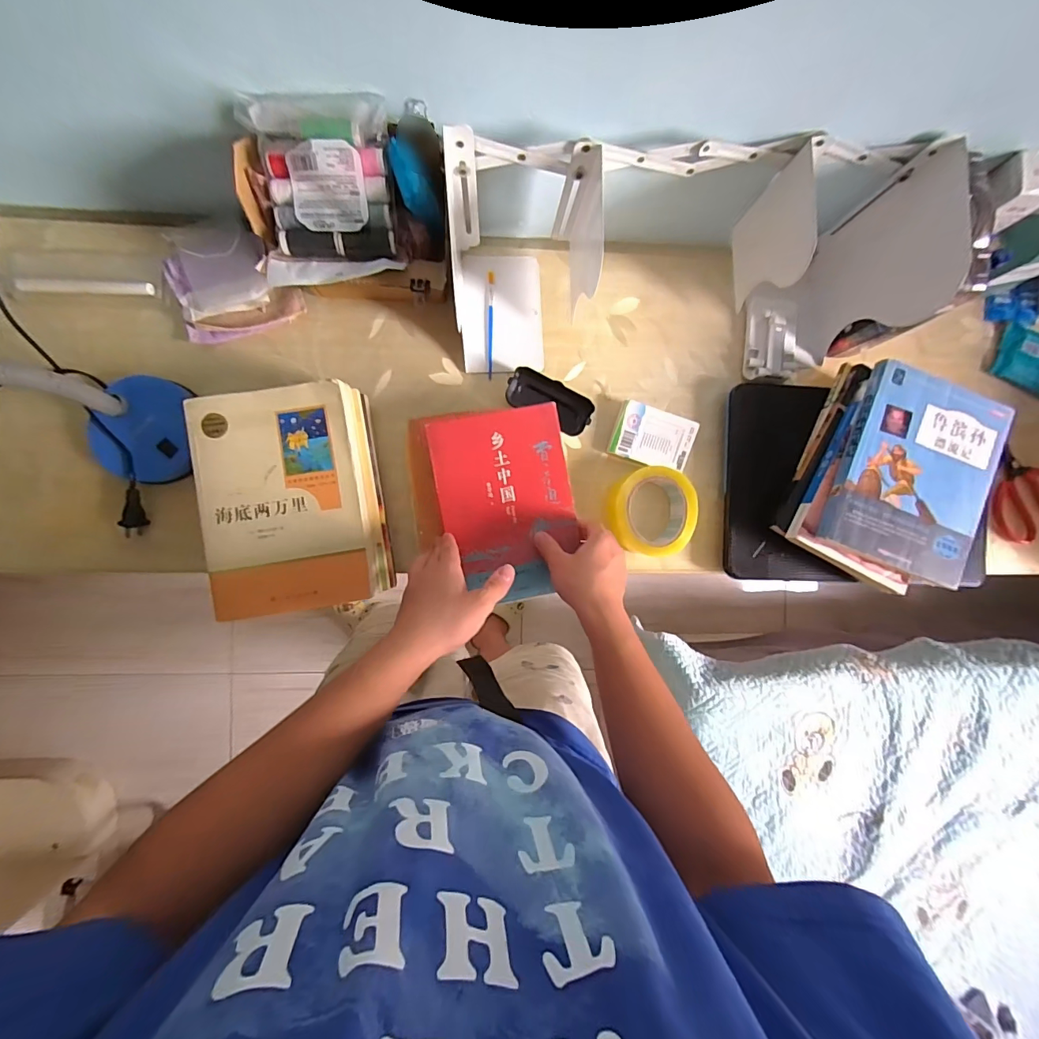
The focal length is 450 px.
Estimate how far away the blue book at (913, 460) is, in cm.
52.4
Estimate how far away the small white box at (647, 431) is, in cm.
58.2
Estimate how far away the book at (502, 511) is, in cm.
51.0
